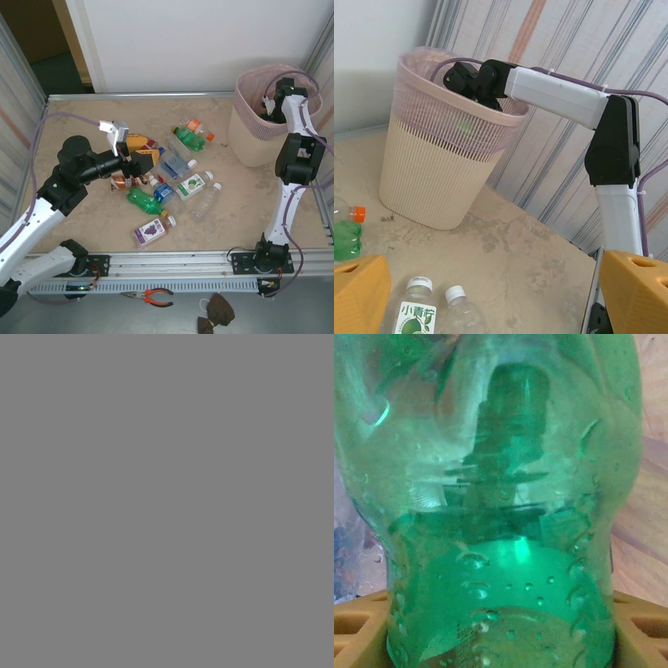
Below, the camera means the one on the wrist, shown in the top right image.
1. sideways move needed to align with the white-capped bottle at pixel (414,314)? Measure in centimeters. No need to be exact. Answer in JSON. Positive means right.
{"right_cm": -11}
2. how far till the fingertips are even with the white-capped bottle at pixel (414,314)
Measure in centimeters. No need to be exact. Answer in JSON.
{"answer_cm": 18}
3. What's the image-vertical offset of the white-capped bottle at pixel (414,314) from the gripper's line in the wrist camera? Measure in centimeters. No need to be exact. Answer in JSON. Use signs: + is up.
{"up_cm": -29}
